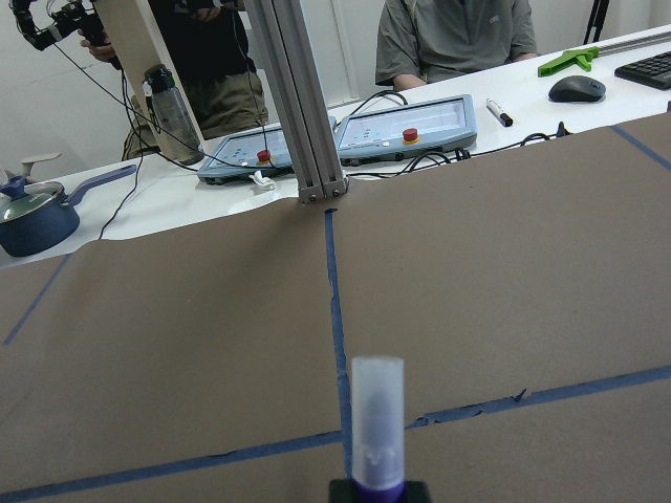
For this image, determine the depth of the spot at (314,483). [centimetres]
33.9 centimetres.

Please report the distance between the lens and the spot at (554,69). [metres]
Roughly 1.161 metres from the viewpoint.

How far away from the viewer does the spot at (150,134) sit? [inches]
It's about 51.9 inches away.

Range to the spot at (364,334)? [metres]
Looks like 0.448 metres.

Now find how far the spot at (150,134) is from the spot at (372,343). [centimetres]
Estimated: 110.8 centimetres.

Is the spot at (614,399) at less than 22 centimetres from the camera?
No.

